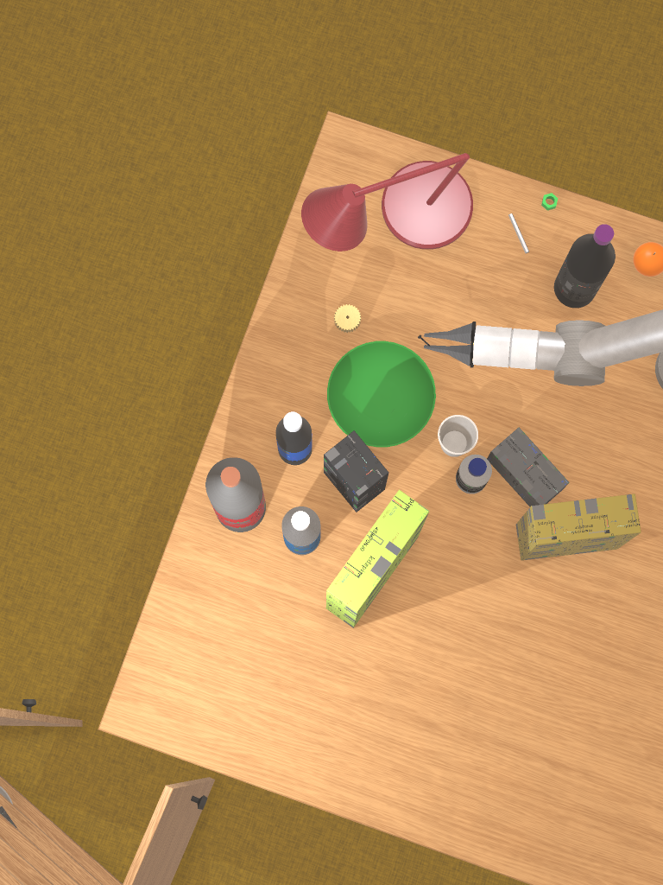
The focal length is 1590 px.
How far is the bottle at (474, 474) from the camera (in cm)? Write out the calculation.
True size ≈ 5.4 cm
Edges: (459, 466), (487, 481)
Apparent size = √((487 - 459)² + (481 - 466)²) = 32 px
Distance = focal length · true size / apparent size = 1590 · 5.4 / 32 = 268.3 cm
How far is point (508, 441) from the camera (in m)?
2.702
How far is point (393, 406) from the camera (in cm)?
278.5
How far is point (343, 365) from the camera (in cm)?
276.6
